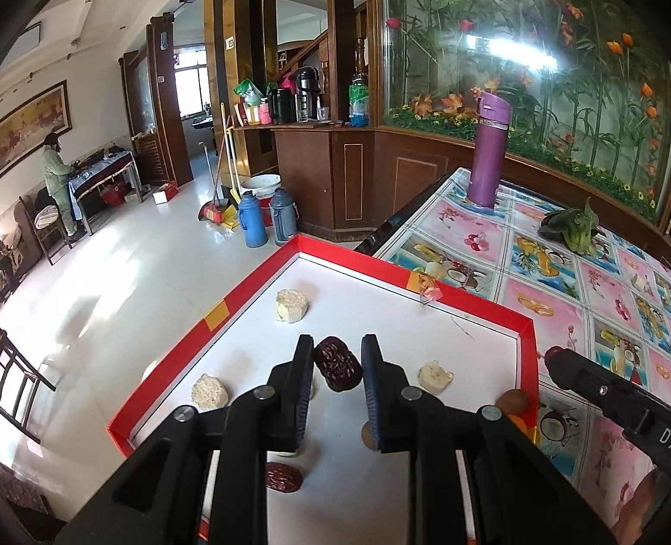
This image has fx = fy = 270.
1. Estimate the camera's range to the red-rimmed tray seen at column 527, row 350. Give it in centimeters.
18.7cm, roughly.
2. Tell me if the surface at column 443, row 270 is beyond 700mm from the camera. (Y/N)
N
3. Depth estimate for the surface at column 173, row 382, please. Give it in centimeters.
Its depth is about 16.5cm.
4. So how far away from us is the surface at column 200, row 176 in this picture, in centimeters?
315.5cm, roughly.
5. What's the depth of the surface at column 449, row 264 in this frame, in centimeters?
31.1cm from the camera.
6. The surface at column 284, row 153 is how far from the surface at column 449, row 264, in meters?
About 1.467m.
